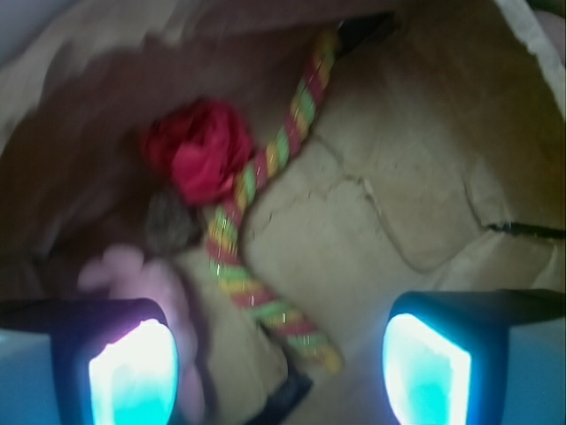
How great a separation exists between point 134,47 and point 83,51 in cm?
1.6

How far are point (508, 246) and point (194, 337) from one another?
186 millimetres

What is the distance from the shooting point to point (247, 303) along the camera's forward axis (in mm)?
159

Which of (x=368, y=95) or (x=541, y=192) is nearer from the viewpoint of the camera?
(x=541, y=192)

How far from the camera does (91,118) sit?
0.435 feet

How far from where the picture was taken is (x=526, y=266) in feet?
0.477

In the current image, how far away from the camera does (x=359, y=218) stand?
0.600ft

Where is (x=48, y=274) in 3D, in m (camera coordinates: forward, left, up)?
(0.168, 0.133, -0.035)

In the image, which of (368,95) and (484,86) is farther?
(368,95)

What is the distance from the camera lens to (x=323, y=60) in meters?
0.160

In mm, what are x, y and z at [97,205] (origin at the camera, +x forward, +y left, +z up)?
(176, 106, 7)

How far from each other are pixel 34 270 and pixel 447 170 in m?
0.258

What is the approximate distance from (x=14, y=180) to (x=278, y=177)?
0.453 feet

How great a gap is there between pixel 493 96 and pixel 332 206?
0.100 m

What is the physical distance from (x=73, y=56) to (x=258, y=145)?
0.112m

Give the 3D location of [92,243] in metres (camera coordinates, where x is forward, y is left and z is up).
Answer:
(0.178, 0.110, -0.017)

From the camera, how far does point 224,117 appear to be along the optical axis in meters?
0.156

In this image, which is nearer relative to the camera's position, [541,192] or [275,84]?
[541,192]

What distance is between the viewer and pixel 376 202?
182 mm

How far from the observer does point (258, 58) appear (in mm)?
170

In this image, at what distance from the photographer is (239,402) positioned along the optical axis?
168mm
